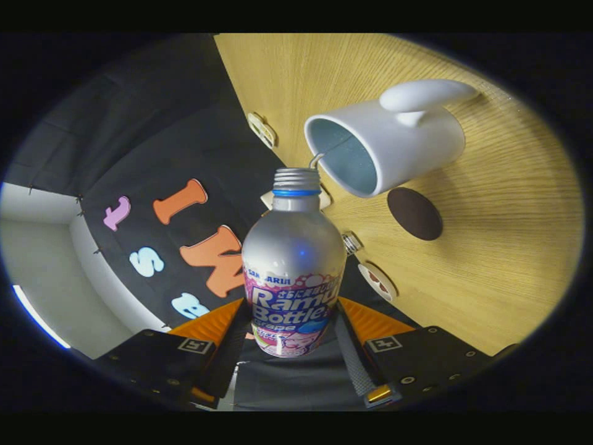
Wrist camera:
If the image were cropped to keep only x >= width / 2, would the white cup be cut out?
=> no
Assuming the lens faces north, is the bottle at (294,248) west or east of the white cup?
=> west
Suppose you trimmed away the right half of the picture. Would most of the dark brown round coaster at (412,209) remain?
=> no
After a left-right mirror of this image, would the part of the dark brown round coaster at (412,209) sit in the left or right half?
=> left
